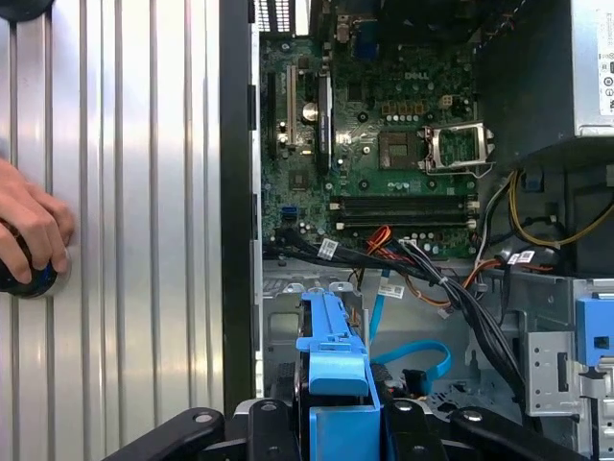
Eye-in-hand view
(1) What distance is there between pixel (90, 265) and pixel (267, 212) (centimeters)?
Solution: 21.1 centimeters
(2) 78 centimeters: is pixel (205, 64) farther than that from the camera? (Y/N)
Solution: N
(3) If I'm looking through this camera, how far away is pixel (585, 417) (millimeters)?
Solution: 274 millimeters
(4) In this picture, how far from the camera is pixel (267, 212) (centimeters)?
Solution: 41.2 centimeters
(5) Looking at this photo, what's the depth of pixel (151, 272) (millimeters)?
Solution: 429 millimeters
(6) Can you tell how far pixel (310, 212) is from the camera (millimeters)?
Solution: 415 millimeters
